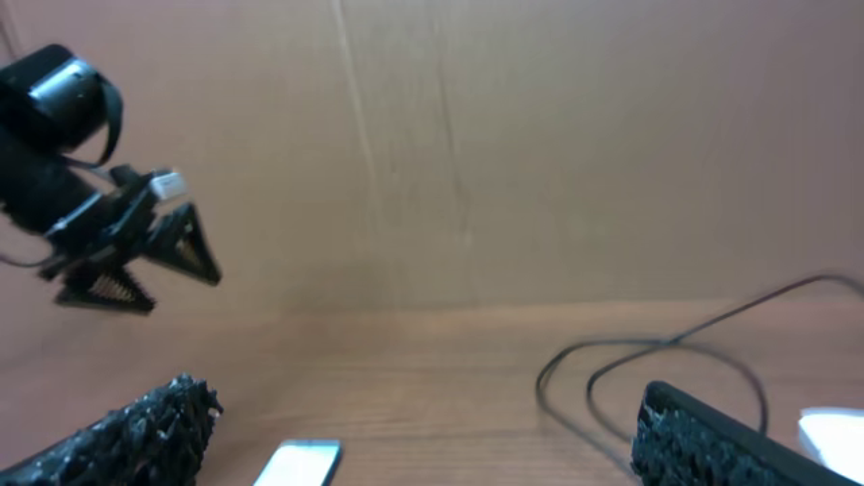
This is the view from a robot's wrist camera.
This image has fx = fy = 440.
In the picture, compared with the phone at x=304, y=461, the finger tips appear higher.
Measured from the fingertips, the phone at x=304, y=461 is 16.0 in away.
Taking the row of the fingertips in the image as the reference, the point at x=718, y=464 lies below it.
